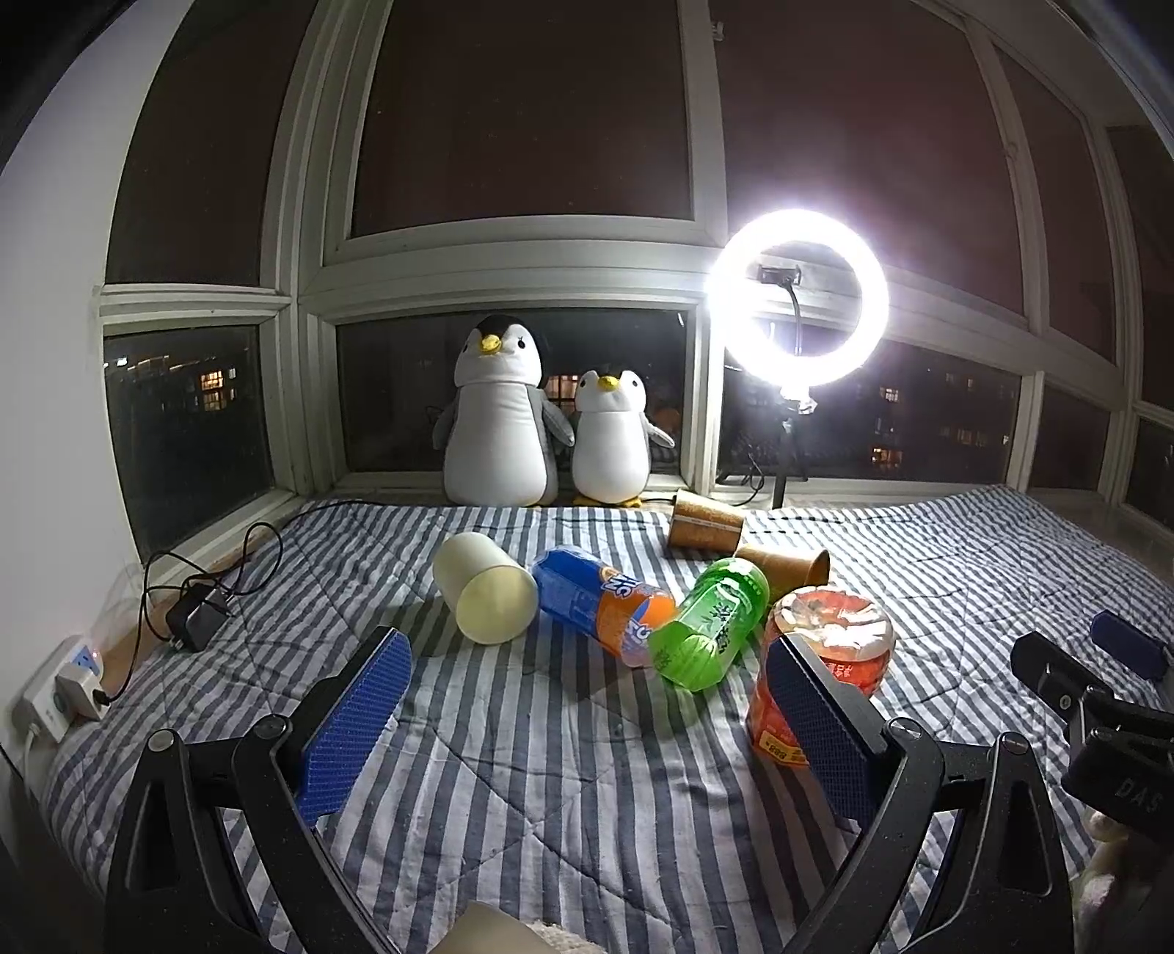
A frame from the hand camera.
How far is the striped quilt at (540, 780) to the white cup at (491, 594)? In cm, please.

16cm

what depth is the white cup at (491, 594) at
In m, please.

0.36m

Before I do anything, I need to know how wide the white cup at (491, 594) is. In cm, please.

7cm

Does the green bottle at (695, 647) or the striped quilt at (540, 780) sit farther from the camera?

the green bottle

